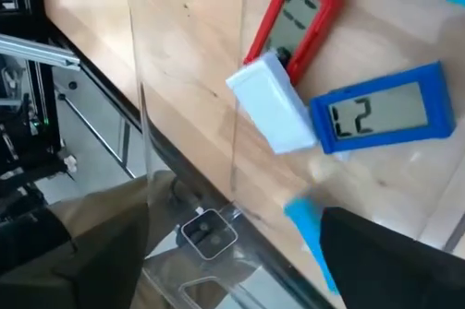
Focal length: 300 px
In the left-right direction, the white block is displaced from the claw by three centimetres right.
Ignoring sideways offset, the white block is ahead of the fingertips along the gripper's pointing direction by eight centimetres.
